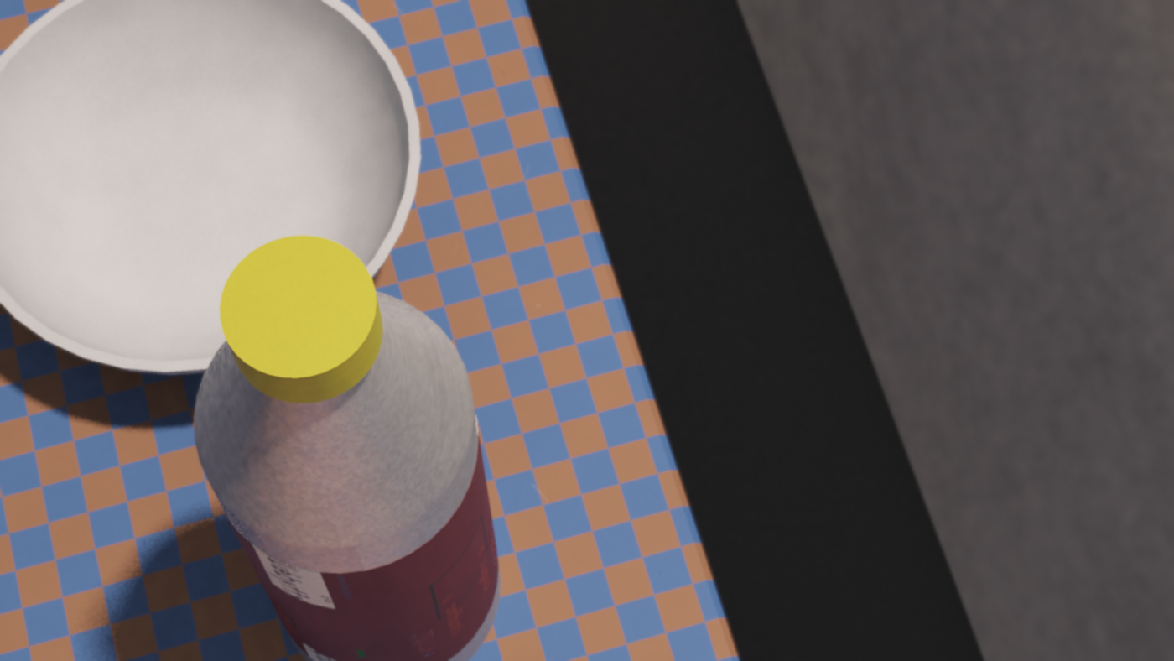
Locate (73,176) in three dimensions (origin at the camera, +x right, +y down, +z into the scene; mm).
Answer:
(-151, -45, 601)

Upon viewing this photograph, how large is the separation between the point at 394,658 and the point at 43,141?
19.6cm

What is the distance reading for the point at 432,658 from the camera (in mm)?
525

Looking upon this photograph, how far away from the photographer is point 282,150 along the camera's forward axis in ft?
2.00

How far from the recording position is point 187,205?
0.60 m

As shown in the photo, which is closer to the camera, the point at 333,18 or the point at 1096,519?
the point at 333,18

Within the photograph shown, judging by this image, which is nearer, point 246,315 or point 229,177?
point 246,315

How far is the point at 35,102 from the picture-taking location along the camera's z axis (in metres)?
0.59

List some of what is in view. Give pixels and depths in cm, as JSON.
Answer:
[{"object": "bowl", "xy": [188, 163], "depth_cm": 60.7}]

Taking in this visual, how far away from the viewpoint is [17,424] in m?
0.58

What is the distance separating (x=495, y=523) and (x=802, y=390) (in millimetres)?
684

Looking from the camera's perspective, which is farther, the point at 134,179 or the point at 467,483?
the point at 134,179

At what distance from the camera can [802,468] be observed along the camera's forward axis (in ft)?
3.97

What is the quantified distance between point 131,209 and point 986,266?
1.609 feet

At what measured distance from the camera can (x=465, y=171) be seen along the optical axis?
610 millimetres

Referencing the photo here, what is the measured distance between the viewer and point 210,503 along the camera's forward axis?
0.57 meters

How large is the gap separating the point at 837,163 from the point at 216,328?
0.67 metres

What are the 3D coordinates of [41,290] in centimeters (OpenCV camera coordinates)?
(-15.3, -1.1, 57.3)
